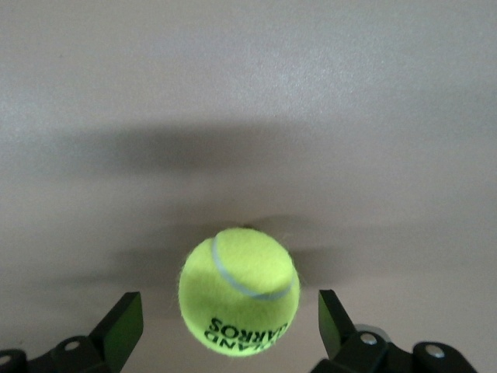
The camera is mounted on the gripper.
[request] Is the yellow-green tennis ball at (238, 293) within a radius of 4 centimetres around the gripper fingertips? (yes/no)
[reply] Yes.
